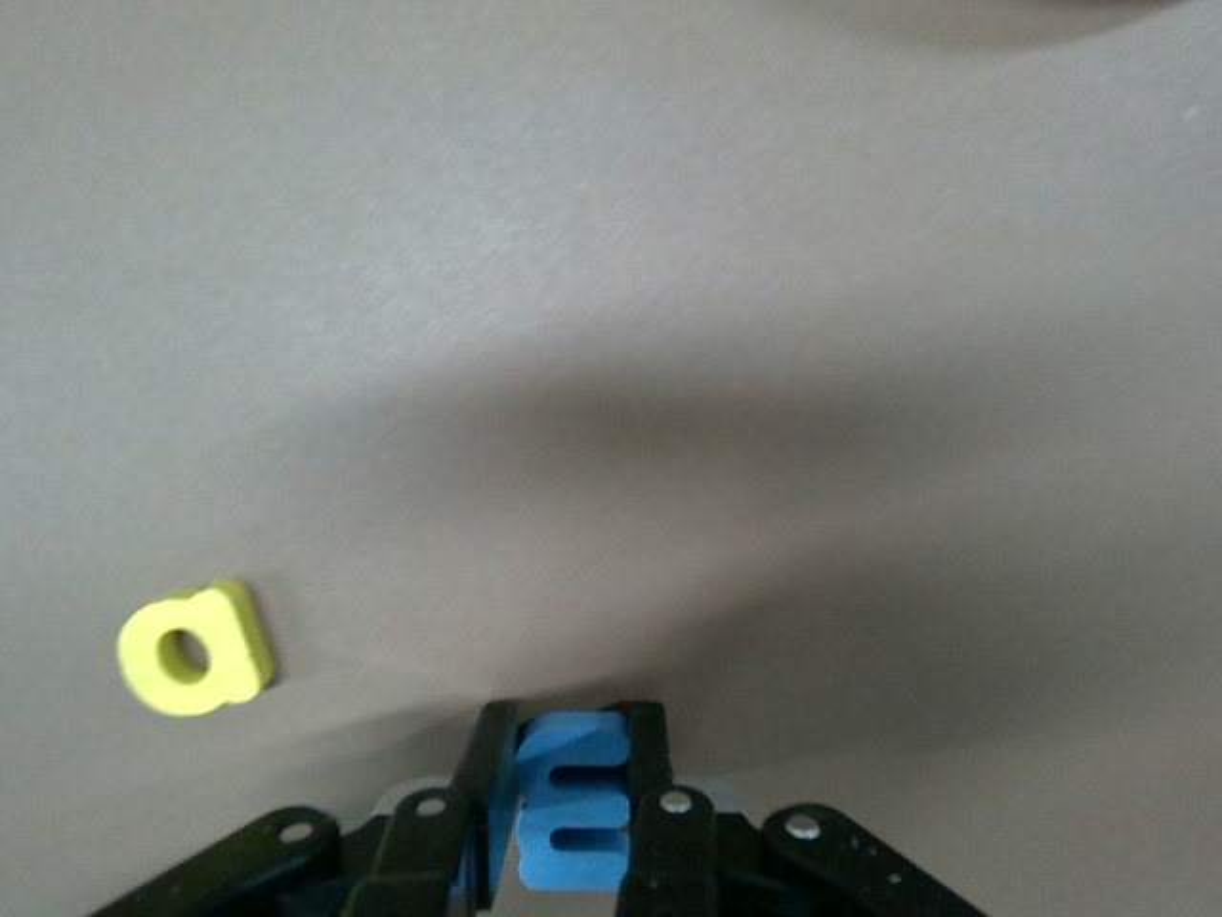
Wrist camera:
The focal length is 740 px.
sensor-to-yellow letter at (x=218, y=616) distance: 5.8 inches
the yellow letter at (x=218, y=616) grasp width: 1.1 inches
